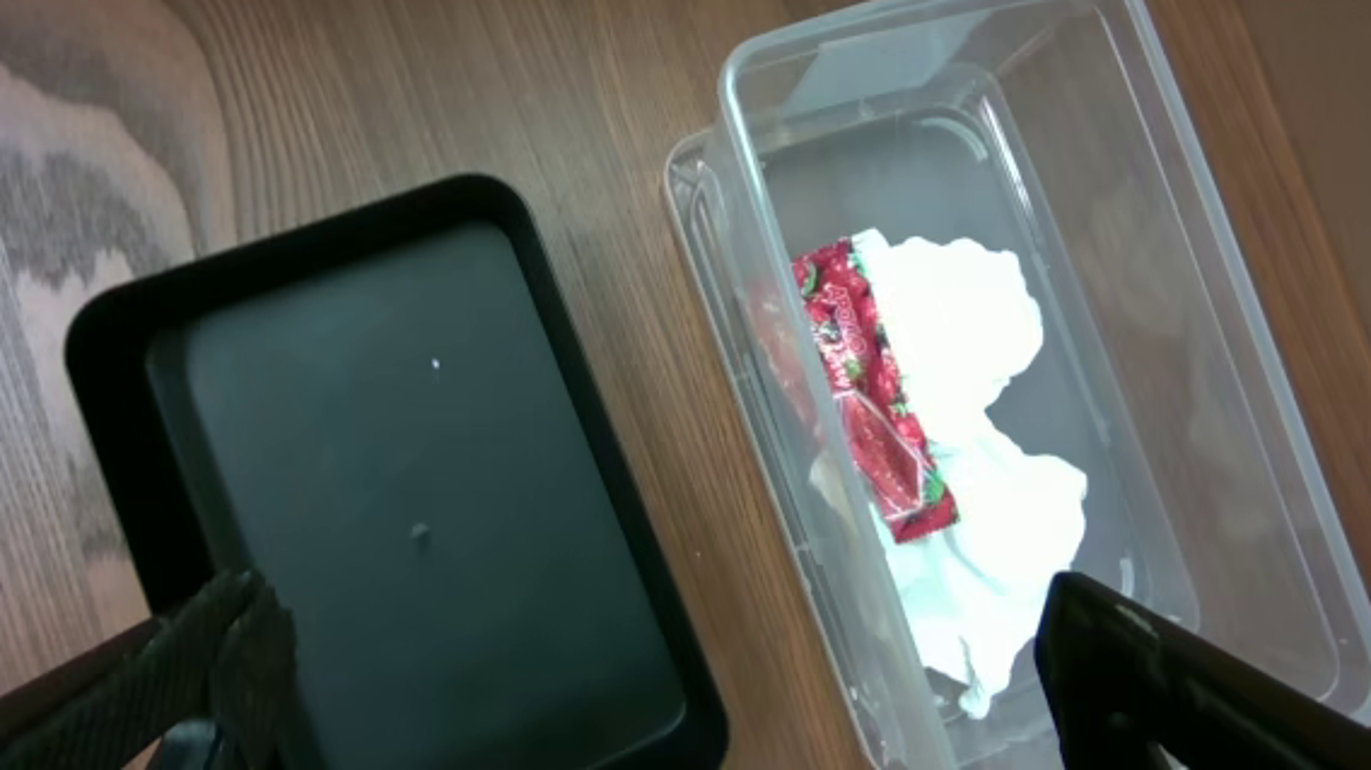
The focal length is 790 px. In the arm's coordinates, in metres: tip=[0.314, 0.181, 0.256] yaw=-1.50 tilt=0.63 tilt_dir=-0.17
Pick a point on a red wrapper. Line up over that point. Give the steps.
Red wrapper: pixel (887, 435)
Where the gripper would land: (561, 498)
Error right in the image ~ 0.139 m
Error up in the image ~ 0.029 m
Image right, in the arm's axes = (cos(yaw), sin(yaw)) = (cos(-1.50), sin(-1.50)) = (0.071, -0.997)
Image up, in the arm's axes = (-sin(yaw), cos(yaw)) = (0.997, 0.071)
Move = error right * image right + error up * image up = 0.139 * (0.071, -0.997) + 0.029 * (0.997, 0.071) = (0.039, -0.137) m
New position = tip + move = (0.314, 0.181) + (0.039, -0.137) = (0.353, 0.044) m
Length of the move = sqrt(0.039**2 + (-0.137)**2) = 0.142 m
Lined up to begin with (within 0.02 m)? 0.142 >= 0.02, so no
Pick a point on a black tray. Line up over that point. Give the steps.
Black tray: pixel (351, 423)
Where the gripper would land: (561, 498)
Error right in the image ~ -0.094 m
Error up in the image ~ 0.033 m
Image right, in the arm's axes = (cos(yaw), sin(yaw)) = (cos(-1.50), sin(-1.50)) = (0.071, -0.997)
Image up, in the arm's axes = (-sin(yaw), cos(yaw)) = (0.997, 0.071)
Move = error right * image right + error up * image up = -0.094 * (0.071, -0.997) + 0.033 * (0.997, 0.071) = (0.026, 0.096) m
New position = tip + move = (0.314, 0.181) + (0.026, 0.096) = (0.340, 0.277) m
Length of the move = sqrt(0.026**2 + 0.096**2) = 0.099 m
Lined up to begin with (within 0.02 m)? 0.099 >= 0.02, so no
